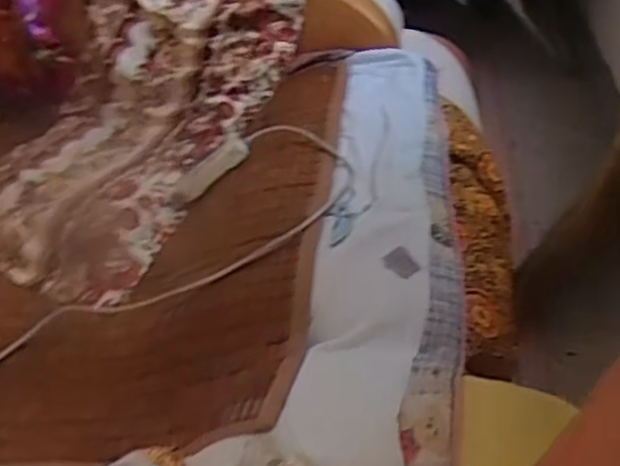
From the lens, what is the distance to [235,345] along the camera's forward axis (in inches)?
35.76

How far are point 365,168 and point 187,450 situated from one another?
18.29 inches

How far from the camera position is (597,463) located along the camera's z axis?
38.7 centimetres

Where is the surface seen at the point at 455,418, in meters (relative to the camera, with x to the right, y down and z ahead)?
(0.158, 0.200, 0.750)

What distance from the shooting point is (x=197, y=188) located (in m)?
1.174

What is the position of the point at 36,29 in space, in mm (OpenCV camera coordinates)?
(-528, -397, 1381)

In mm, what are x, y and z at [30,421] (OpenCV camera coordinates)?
(-359, 242, 961)

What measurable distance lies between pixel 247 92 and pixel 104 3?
342 millimetres

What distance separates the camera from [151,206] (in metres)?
1.140

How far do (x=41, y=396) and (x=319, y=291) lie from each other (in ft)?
1.320

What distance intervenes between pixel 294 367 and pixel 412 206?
0.320 m

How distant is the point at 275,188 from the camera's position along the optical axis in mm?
1068

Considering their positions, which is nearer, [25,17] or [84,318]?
[84,318]

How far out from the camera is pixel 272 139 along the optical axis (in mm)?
1157

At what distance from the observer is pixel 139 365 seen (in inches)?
37.84

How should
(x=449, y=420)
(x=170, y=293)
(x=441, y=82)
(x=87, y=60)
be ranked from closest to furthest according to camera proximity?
1. (x=449, y=420)
2. (x=170, y=293)
3. (x=441, y=82)
4. (x=87, y=60)

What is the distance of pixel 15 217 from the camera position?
1182 millimetres

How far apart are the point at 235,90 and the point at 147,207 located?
29.7cm

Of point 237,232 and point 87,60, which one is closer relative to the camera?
point 237,232

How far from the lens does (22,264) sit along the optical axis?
1.165 m

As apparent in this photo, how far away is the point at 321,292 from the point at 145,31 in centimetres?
71.4

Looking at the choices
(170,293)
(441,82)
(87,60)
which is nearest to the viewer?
(170,293)

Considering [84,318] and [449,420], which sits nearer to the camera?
[449,420]
